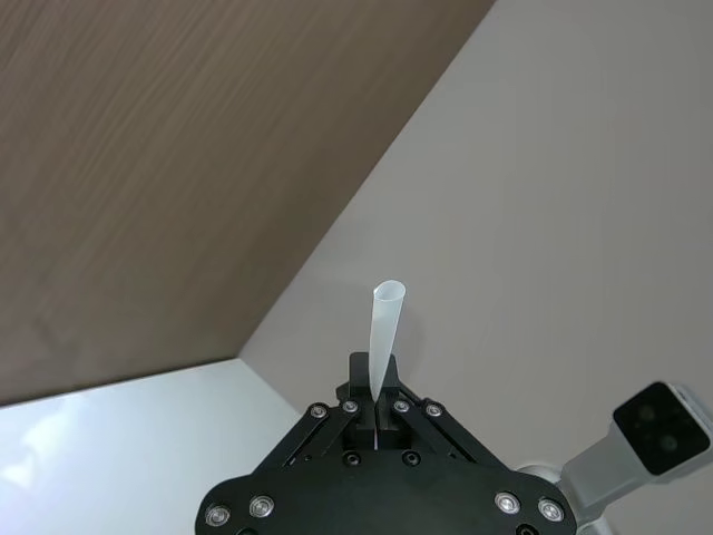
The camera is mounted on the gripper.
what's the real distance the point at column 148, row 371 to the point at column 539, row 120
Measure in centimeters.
60.0 cm
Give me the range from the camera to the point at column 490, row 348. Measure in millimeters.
582 mm
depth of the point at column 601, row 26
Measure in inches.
20.4 in
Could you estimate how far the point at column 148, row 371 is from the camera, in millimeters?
581 mm
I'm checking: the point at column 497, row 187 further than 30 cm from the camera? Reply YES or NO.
YES
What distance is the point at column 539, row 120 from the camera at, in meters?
0.547 m
